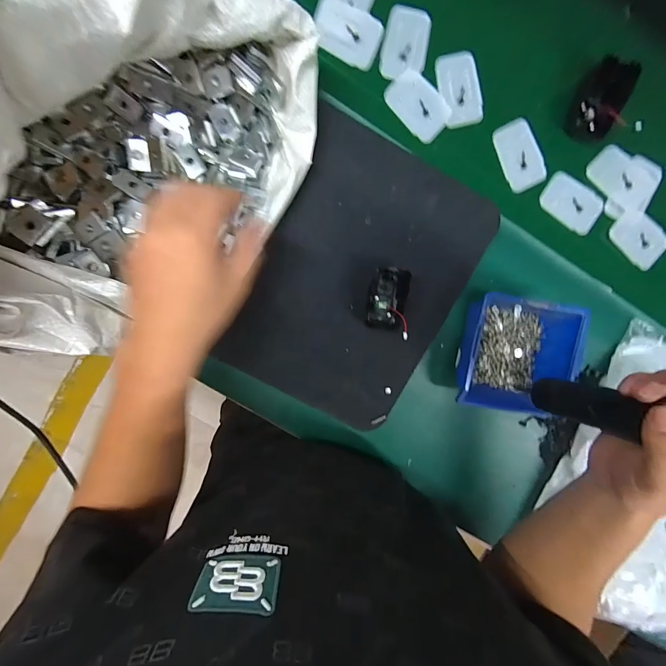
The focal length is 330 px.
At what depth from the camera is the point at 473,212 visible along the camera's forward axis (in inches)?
14.61

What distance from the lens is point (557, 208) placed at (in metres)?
0.39

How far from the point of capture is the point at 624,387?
0.800 ft

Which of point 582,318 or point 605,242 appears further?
point 605,242

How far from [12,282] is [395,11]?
44.1cm

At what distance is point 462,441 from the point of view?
44.3 centimetres

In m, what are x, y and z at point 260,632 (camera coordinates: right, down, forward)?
(-0.036, 0.149, 0.167)

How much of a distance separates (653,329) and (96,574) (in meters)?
0.57

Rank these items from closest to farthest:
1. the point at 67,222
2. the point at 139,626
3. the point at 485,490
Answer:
the point at 139,626 < the point at 67,222 < the point at 485,490

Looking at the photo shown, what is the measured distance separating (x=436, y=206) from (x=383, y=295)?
0.374ft

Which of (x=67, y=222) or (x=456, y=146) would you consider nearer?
(x=67, y=222)

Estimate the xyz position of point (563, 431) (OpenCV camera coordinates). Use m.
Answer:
(0.282, 0.121, 0.410)

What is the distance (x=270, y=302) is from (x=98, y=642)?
0.941ft

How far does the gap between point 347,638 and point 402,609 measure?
0.04 m

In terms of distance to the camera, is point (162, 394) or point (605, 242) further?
point (605, 242)

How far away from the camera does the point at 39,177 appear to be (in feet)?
0.96

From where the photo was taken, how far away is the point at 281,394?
1.281ft

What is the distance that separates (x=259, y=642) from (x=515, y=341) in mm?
360

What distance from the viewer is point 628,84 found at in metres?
0.34

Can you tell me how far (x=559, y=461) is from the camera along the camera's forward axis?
412mm

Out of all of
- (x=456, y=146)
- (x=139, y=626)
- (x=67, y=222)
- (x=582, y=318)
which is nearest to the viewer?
(x=139, y=626)

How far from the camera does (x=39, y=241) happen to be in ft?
0.94

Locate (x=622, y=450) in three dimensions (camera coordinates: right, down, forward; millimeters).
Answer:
(215, 87, 248)
